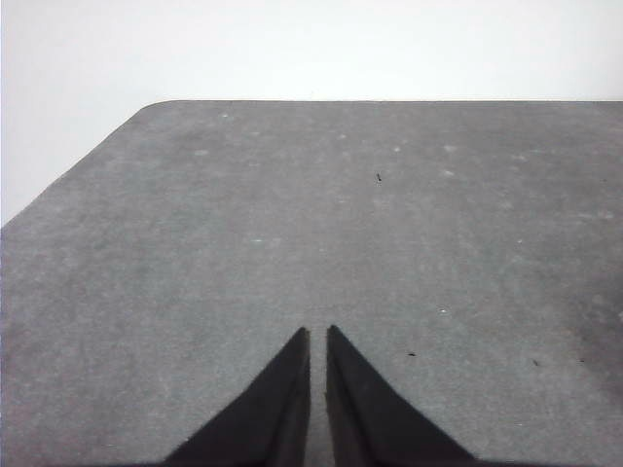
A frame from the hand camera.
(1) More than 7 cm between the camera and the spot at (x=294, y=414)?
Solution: Yep.
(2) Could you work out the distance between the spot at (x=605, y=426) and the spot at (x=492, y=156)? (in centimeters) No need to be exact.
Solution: 35 cm.
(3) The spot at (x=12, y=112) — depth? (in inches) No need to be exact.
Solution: 28 in.
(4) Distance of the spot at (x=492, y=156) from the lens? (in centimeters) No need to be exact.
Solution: 52 cm.
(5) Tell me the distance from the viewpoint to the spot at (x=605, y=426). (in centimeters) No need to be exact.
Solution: 23 cm.
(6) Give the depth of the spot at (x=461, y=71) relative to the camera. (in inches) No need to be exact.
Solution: 27 in.
